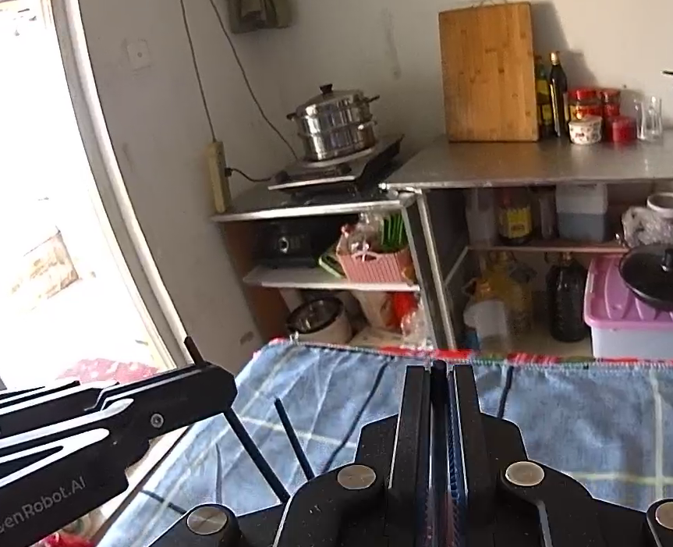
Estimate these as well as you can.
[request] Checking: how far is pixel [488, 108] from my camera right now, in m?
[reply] 1.385 m
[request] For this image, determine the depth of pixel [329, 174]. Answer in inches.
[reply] 53.7 in
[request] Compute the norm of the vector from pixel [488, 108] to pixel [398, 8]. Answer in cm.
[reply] 47.0 cm
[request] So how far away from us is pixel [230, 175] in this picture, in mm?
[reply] 1642 mm
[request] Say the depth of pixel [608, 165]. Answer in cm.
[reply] 102.3 cm
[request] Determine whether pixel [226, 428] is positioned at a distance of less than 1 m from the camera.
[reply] Yep
